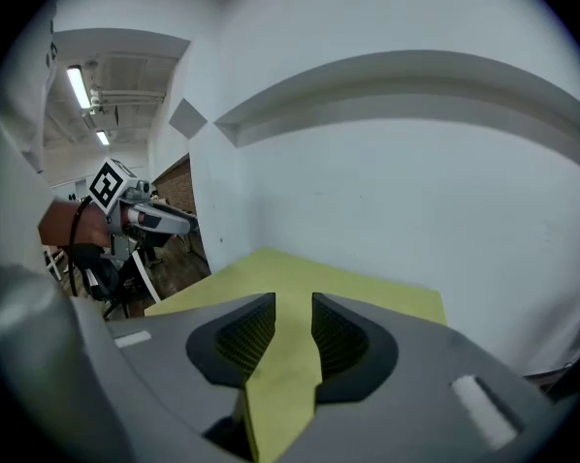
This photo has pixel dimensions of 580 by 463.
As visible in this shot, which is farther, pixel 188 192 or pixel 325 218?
pixel 188 192

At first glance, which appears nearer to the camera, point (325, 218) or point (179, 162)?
point (325, 218)

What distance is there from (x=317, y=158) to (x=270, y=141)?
293 mm

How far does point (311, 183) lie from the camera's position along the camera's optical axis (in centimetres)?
60.8

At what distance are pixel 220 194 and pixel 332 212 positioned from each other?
67.4 centimetres

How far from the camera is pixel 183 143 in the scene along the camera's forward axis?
44.38 inches

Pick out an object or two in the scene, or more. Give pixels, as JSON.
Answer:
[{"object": "tablecloth", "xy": [288, 365]}]

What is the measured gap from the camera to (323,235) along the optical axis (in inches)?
25.68

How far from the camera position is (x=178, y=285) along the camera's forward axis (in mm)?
1594

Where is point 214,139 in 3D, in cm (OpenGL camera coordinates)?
(-45.1, 53.4, -71.8)

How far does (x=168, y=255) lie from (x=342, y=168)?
3.06 metres

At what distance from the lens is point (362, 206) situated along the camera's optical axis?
19.97 inches

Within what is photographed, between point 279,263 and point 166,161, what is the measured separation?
250.5cm

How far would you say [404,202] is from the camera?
0.41 meters

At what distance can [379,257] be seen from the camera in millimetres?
517

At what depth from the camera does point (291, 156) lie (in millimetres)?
625

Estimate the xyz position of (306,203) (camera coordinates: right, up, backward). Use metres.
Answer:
(0.074, 0.128, -0.659)

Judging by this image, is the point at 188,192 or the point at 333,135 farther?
the point at 188,192
